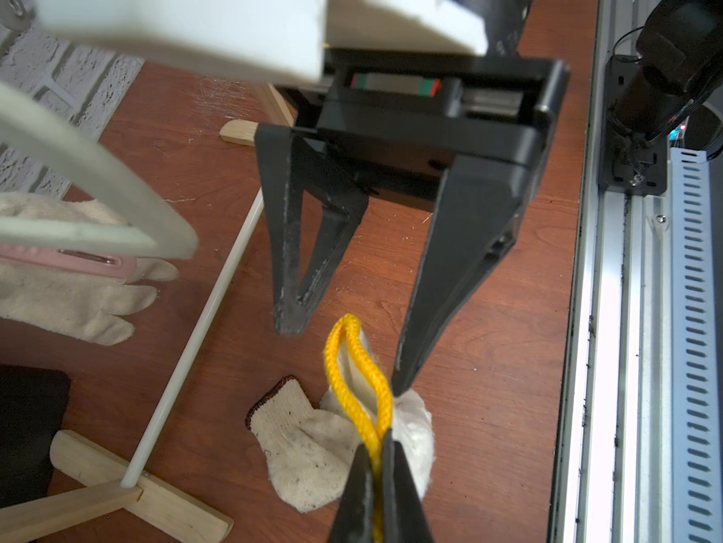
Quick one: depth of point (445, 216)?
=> around 9.3 centimetres
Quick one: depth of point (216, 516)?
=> around 30.4 centimetres
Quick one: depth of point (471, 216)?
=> around 8.9 centimetres
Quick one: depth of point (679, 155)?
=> around 35.7 centimetres
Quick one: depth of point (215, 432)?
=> around 34.2 centimetres
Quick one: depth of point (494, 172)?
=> around 8.5 centimetres
